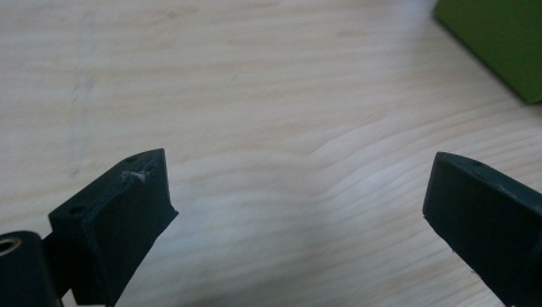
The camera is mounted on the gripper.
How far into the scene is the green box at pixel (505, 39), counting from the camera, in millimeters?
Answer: 199
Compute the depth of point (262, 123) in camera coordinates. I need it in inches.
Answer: 6.7
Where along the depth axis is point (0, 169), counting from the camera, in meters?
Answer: 0.138
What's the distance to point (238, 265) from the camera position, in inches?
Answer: 4.8
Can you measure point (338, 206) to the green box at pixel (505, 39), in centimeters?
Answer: 18.3
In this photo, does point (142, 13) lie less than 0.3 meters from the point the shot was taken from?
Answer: Yes
